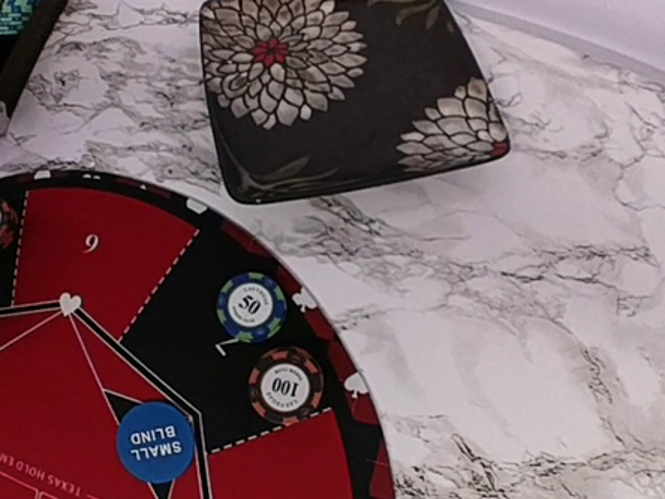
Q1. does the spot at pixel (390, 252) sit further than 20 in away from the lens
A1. no

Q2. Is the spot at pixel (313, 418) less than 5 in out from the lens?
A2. no

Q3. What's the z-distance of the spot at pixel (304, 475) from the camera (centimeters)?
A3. Estimated at 27.4 cm.

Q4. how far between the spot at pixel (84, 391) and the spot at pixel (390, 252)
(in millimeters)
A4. Estimated: 212 mm.

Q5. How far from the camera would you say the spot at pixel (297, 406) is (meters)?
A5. I'd say 0.269 m.

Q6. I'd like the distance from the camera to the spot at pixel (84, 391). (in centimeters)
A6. Estimated at 28.6 cm.

